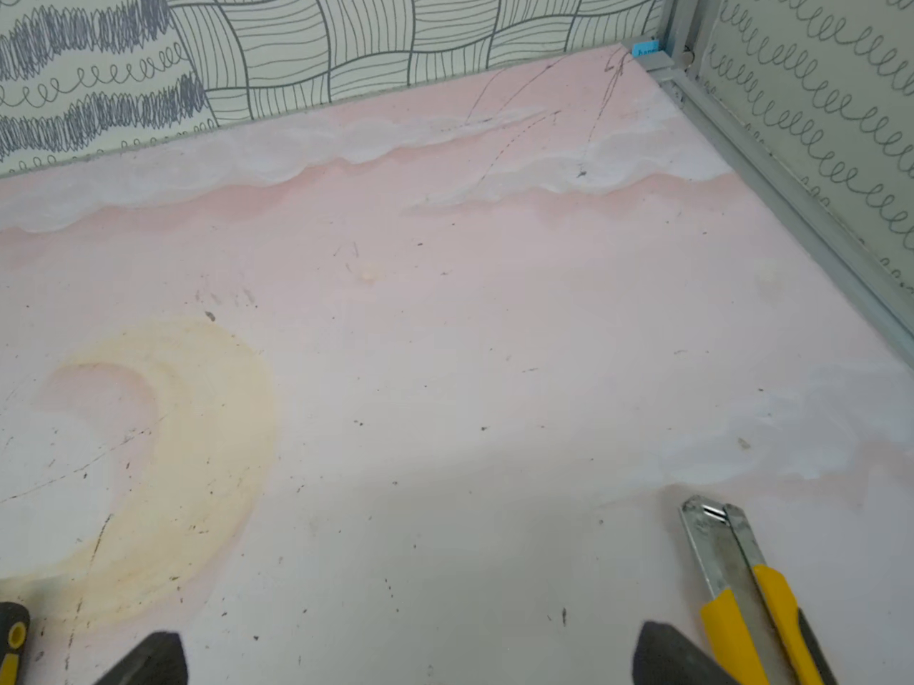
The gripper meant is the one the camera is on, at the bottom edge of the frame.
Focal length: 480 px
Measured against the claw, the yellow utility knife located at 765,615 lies right.
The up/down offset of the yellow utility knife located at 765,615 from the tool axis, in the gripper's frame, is 4cm down.
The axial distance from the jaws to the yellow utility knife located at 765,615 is 4cm.
